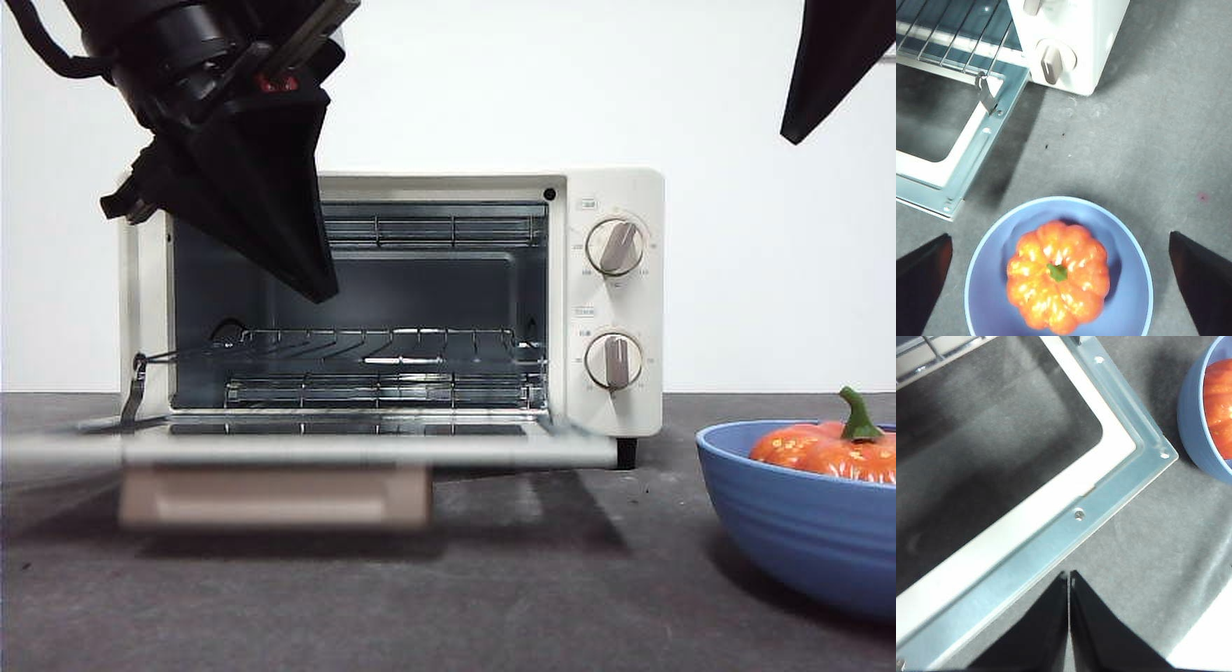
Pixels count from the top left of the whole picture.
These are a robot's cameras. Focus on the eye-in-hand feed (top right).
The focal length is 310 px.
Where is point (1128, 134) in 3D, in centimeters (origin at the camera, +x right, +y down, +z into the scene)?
(6.6, -3.4, 32.4)

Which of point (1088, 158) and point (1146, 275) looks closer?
point (1146, 275)

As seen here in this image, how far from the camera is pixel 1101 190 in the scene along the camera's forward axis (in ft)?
1.003

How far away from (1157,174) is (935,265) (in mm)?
242

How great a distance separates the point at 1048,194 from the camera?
0.308 m

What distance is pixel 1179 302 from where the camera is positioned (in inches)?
10.57

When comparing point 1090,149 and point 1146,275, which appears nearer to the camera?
point 1146,275

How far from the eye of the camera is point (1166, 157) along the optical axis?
31.3cm

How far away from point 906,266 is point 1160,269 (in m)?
0.234

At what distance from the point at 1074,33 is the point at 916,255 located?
197 millimetres

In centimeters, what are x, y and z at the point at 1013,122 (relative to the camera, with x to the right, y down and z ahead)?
(-5.5, -4.9, 33.9)

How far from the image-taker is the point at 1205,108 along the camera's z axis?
1.074 feet

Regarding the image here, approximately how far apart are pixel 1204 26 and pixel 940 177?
12.97 inches

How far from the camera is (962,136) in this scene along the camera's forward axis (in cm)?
28.9

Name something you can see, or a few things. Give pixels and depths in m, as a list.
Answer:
- pumpkin [1056,283]: 0.225 m
- bowl [1124,245]: 0.248 m

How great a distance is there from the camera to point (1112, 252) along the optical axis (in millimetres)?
269

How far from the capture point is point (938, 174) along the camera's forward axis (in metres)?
0.277

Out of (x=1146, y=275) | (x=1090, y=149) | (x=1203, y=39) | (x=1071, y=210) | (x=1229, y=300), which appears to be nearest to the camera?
(x=1229, y=300)
